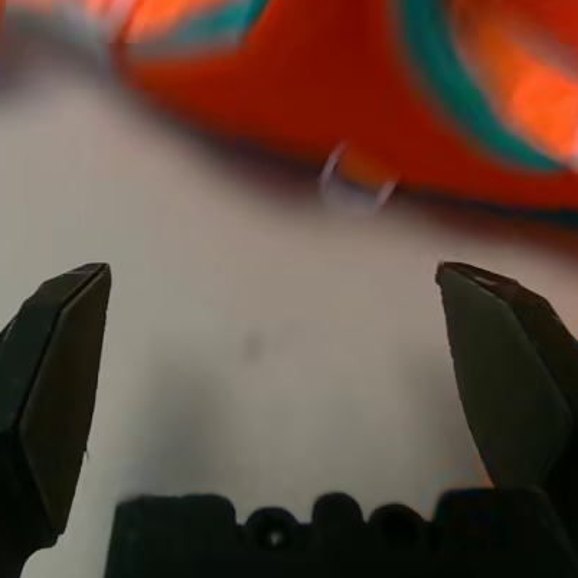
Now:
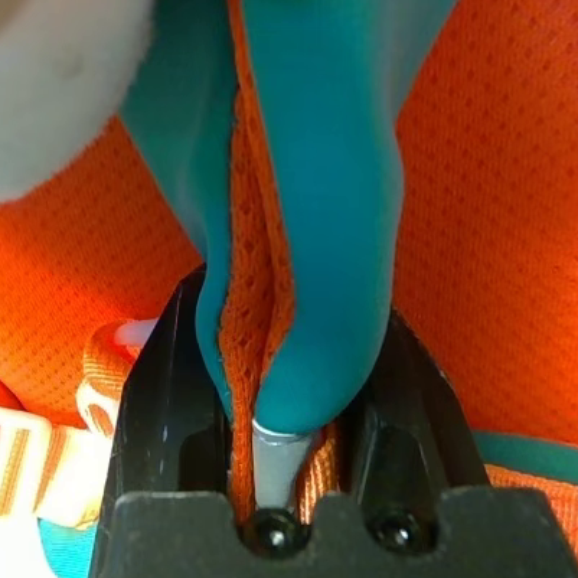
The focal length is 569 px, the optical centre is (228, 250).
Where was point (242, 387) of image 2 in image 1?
moved
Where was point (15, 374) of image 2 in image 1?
out of view
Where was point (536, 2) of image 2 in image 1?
out of view
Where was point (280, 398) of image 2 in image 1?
moved
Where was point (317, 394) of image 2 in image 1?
moved
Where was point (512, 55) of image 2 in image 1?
out of view
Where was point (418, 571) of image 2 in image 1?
on the gripper
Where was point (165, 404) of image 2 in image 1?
moved
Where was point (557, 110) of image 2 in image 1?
out of view
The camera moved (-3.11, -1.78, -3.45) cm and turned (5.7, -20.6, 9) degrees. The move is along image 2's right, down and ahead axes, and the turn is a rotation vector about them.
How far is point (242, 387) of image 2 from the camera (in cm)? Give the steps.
Match in image 1: it moved, so can't triangulate
Depth by eye ≈ 8.1 cm
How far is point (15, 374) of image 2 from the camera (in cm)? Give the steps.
Match in image 1: out of view, so can't triangulate
Depth by eye ≈ 14.9 cm
